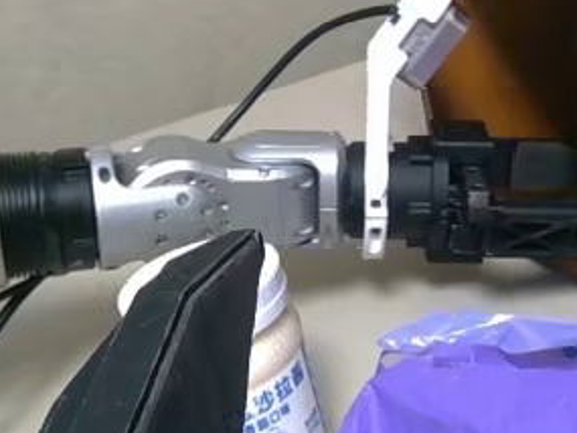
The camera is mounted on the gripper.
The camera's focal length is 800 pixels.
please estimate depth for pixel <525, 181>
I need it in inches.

It's roughly 14.7 inches from the lens.

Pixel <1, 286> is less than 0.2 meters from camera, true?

No

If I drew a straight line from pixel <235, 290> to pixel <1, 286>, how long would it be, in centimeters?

Just about 27.0 centimeters.

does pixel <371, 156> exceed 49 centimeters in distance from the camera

No

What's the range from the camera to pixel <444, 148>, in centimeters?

35.7 centimeters, roughly.

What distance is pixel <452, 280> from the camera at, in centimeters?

I'd estimate 39.5 centimeters.

